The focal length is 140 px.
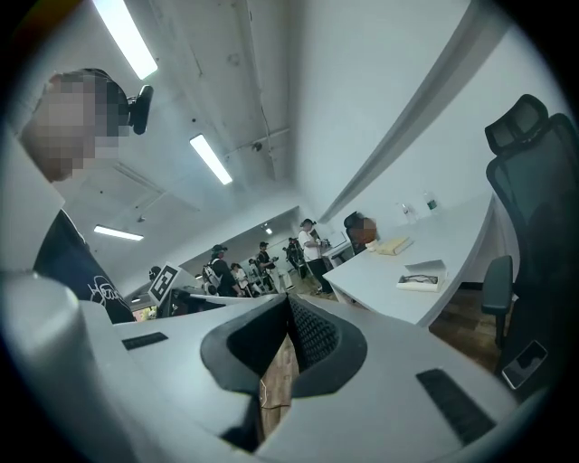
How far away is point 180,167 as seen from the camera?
2110 millimetres

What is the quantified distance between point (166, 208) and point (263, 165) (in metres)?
2.775

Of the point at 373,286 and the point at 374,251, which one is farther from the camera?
the point at 374,251

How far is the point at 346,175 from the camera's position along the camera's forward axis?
1502 millimetres

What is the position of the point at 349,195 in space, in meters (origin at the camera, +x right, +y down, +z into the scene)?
(0.885, -0.487, 1.889)

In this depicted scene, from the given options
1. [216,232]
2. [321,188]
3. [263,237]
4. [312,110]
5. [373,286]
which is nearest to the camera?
[373,286]

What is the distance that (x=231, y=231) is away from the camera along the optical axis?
3460 millimetres

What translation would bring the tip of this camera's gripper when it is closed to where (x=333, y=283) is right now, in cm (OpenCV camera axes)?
(30.7, 32.0, 76.7)

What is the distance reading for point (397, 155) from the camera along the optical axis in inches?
35.36

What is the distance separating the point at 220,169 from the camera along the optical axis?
2.045m

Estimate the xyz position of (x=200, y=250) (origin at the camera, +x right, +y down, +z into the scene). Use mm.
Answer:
(-2449, 583, 3364)

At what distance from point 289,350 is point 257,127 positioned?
3427 mm

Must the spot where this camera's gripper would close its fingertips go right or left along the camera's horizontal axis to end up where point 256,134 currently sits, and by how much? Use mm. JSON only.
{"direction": "left", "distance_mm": 605}

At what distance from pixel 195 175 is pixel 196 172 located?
0.340 feet

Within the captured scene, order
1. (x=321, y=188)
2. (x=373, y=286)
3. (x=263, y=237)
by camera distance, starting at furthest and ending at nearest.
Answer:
1. (x=263, y=237)
2. (x=321, y=188)
3. (x=373, y=286)

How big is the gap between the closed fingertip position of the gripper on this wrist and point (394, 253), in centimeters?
85.2

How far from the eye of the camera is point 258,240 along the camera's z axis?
4.635 m

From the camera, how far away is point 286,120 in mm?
2018

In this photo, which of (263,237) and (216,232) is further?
(263,237)

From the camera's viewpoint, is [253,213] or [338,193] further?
[253,213]

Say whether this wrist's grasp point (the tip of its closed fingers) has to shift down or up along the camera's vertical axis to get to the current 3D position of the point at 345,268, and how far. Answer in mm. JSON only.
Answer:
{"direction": "down", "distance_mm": 268}

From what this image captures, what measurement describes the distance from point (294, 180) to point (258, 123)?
1.694 metres

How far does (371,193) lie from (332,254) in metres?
1.211

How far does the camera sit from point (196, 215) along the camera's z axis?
3.466 m

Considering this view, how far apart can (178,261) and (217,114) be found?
383.4 cm

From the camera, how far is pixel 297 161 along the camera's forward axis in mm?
2657

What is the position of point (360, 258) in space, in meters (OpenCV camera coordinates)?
(0.598, 0.247, 1.064)
